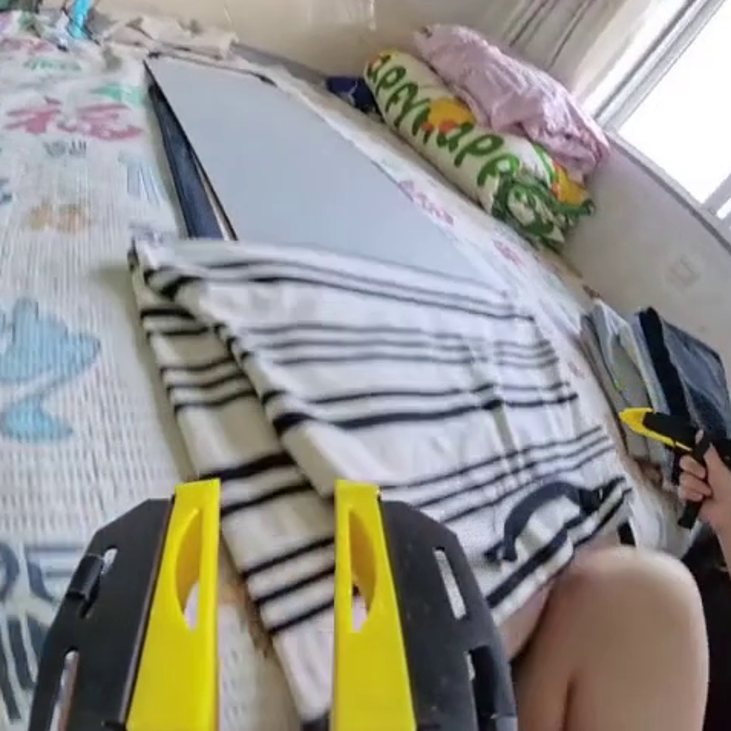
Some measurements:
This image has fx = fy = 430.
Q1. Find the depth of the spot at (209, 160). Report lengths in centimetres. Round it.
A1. 65 centimetres

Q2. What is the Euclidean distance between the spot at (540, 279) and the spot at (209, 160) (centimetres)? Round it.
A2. 110 centimetres

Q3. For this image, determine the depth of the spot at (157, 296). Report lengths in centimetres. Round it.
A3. 37 centimetres

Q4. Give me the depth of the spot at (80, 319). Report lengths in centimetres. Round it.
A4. 32 centimetres

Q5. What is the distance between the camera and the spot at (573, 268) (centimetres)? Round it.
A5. 206 centimetres

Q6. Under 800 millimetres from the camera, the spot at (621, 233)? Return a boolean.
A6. false

